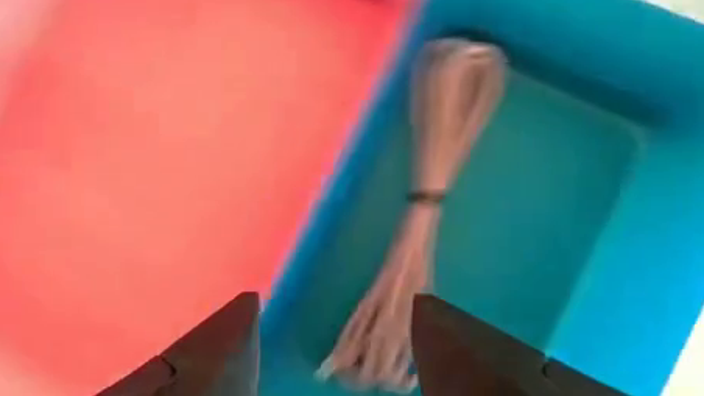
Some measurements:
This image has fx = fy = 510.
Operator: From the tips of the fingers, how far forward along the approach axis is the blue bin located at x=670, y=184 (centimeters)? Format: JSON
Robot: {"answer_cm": 11.2}
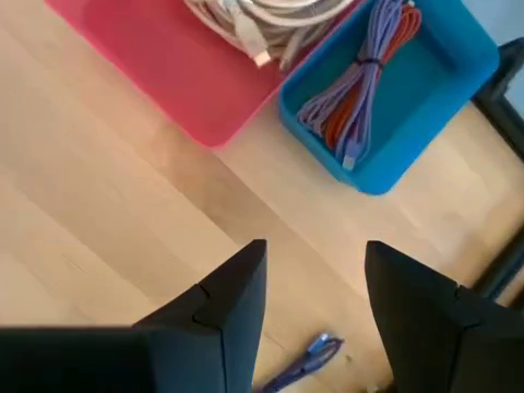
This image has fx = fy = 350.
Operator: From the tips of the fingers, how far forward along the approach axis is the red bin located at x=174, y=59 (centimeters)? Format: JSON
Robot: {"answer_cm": 25.3}
